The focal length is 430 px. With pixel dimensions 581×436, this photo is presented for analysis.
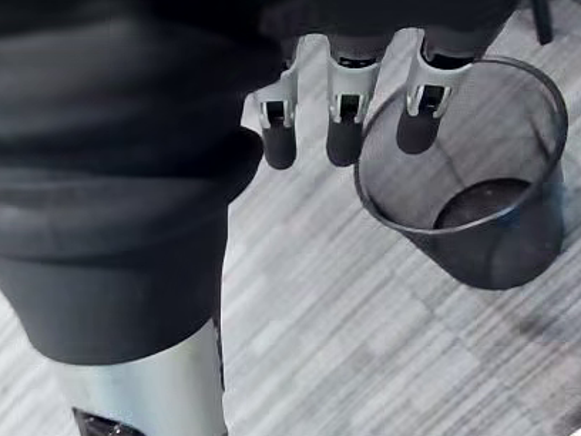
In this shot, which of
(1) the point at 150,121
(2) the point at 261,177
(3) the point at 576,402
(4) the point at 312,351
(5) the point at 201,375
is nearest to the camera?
(1) the point at 150,121

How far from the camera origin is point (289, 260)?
3.091 feet

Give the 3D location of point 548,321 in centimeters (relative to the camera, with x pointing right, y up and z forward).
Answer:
(36.6, -14.7, 61.1)

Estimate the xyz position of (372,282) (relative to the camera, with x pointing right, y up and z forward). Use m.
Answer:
(0.152, -0.121, 0.798)

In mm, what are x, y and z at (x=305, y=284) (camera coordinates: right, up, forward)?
(30, -138, 885)

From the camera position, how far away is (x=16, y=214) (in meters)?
0.046

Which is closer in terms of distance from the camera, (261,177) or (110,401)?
(110,401)

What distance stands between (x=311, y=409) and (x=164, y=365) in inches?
30.11

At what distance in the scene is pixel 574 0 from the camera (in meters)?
0.815

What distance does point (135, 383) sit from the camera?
0.061 meters

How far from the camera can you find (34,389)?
4.102ft

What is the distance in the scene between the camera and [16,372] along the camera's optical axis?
4.415 ft

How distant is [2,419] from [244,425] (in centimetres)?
95.3

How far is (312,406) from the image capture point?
2.475ft

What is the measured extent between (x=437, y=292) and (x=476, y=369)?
0.444 feet

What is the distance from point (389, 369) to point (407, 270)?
17.7 centimetres

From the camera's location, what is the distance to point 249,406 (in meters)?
0.829

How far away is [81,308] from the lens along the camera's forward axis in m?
0.055

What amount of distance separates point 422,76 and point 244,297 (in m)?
0.858

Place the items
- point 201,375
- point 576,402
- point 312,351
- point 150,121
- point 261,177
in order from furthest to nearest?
point 261,177
point 312,351
point 576,402
point 201,375
point 150,121

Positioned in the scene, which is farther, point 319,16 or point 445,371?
point 445,371

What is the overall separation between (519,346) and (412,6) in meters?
0.659

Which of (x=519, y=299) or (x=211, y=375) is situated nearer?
(x=211, y=375)
